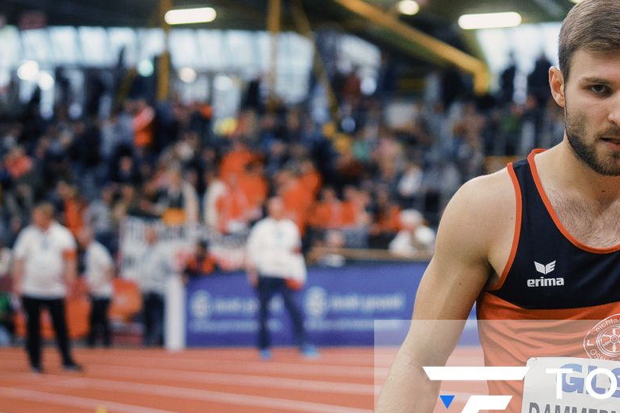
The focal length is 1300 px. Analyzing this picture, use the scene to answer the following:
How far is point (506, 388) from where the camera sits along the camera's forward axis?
2.71 metres

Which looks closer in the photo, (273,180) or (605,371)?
(605,371)

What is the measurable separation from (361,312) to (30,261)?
4.48 metres

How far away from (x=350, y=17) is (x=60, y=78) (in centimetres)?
772

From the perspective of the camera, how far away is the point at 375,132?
24424 millimetres

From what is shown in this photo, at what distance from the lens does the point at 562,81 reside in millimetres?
2647

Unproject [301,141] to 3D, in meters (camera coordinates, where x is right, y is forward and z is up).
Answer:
(-0.16, 23.95, 1.19)

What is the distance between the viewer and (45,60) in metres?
44.8

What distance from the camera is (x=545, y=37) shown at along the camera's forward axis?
38.7 metres

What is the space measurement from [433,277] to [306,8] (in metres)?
31.2

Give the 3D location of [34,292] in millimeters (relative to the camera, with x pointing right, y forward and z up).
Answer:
(-3003, 14443, -936)

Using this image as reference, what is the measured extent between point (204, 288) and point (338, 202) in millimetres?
2525

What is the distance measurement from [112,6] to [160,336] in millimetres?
20642

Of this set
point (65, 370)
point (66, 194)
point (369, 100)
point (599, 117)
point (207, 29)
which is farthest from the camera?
point (207, 29)

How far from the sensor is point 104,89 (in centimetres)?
2886

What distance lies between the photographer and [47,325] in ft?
65.4

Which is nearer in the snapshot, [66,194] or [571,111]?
[571,111]

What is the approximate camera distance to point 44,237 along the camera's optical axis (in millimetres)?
14313

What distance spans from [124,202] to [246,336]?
3292 millimetres

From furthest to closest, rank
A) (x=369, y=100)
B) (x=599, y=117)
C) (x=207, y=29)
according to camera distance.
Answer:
1. (x=207, y=29)
2. (x=369, y=100)
3. (x=599, y=117)

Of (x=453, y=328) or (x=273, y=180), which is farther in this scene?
(x=273, y=180)

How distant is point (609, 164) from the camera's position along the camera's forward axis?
2542 millimetres

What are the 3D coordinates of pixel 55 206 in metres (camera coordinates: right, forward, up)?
(-3.99, 20.72, 0.01)
